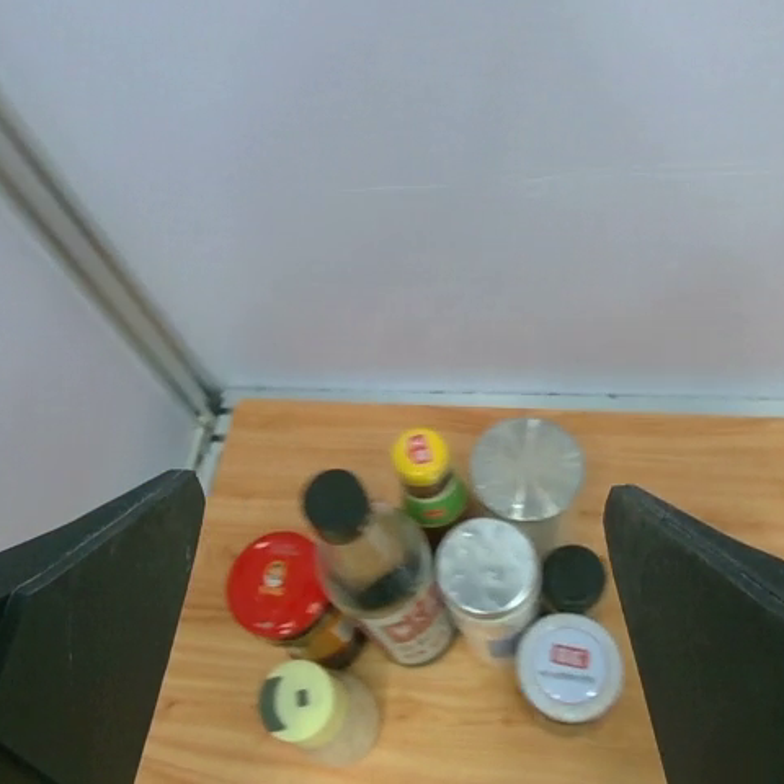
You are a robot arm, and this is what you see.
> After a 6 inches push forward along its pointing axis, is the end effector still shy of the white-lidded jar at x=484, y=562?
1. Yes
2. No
2
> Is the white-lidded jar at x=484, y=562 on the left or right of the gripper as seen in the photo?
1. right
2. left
1
